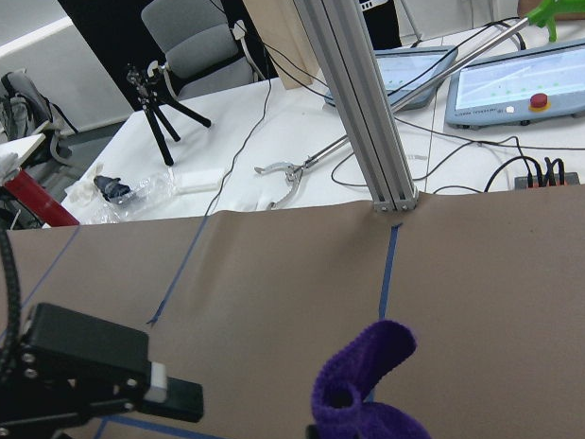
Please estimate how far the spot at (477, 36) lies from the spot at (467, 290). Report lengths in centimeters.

84.9 cm.

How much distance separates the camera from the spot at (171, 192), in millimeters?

1208 mm.

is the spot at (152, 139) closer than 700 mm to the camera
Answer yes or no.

No.

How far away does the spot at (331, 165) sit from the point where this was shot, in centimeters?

102.0 cm.

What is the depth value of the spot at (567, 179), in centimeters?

69.4 cm.

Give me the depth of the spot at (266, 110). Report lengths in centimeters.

131.7 cm.

